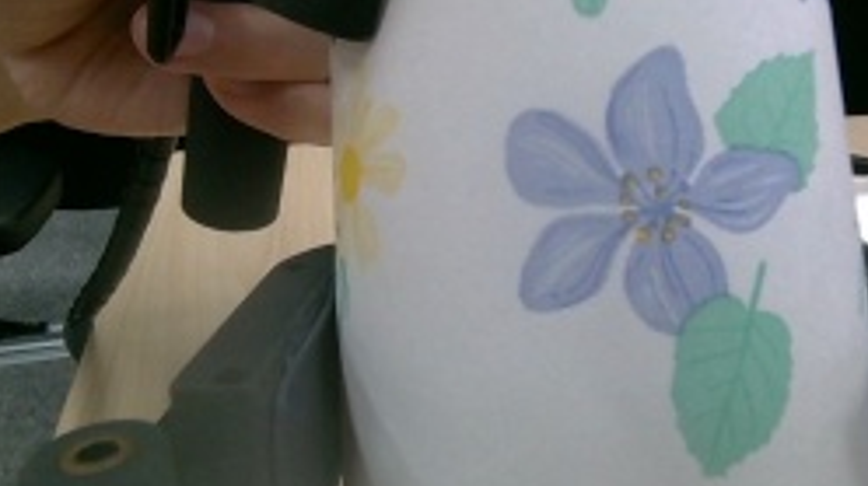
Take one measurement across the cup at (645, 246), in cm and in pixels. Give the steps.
Actual span ~ 5.1 cm
Edge pixels: (341, 246), (859, 246)
Span in the image = 859 - 341 = 518 px
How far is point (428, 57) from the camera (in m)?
0.066
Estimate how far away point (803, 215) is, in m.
0.070
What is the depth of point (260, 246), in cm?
41.7
